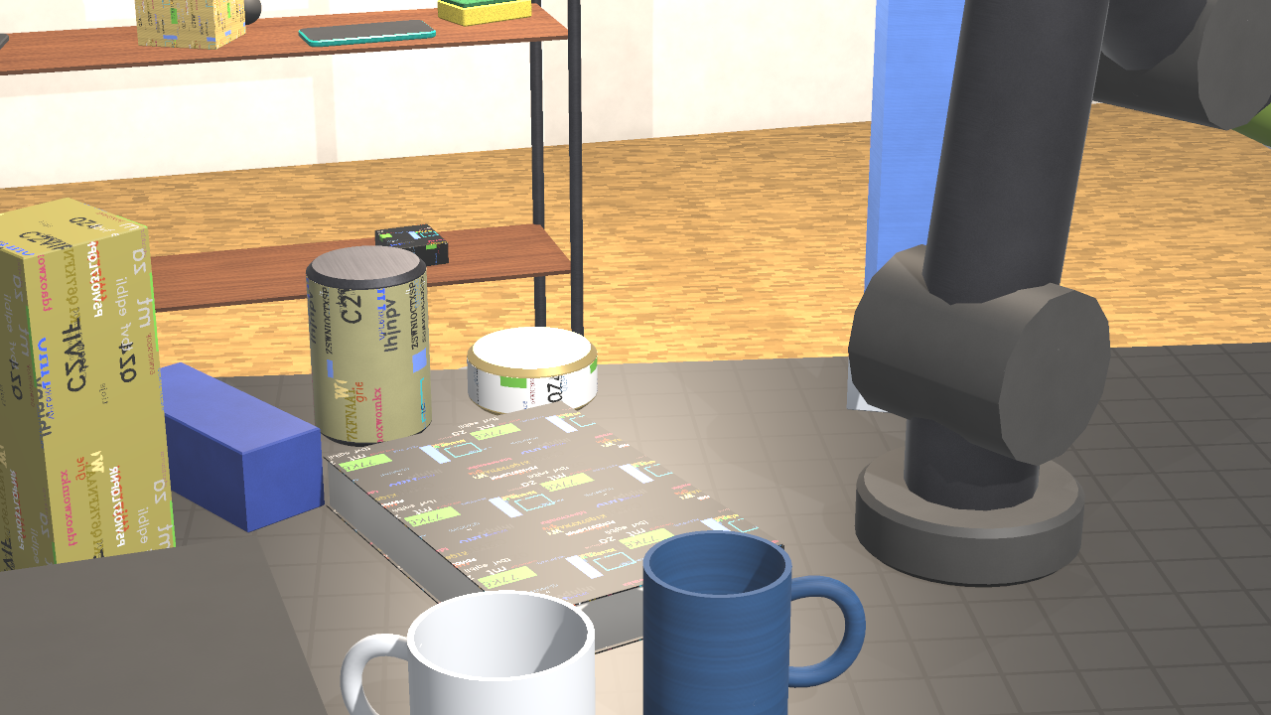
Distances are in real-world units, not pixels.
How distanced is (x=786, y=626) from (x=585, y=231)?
9.617ft

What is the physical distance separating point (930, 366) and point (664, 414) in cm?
28.2

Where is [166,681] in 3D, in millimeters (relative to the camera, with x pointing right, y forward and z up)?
(-188, 844, -130)

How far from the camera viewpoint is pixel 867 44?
14.950ft

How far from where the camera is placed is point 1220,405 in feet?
4.503

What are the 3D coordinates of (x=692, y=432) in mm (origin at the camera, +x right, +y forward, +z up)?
(36, 1331, -47)

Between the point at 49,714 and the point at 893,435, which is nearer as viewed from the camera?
the point at 49,714

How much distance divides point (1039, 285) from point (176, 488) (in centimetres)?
51.5

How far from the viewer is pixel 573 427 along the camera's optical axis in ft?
4.125

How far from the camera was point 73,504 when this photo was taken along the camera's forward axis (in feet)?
3.502

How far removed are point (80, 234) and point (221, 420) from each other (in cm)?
20.5

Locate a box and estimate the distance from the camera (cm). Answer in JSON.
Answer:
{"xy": [79, 389], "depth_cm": 105.2}

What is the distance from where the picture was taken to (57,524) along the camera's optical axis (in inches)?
41.85

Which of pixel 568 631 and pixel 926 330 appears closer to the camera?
pixel 568 631

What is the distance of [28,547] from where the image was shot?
42.77 inches

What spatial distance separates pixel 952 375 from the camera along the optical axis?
1.103 meters

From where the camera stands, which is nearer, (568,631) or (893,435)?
(568,631)

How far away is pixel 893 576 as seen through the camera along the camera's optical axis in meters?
1.147
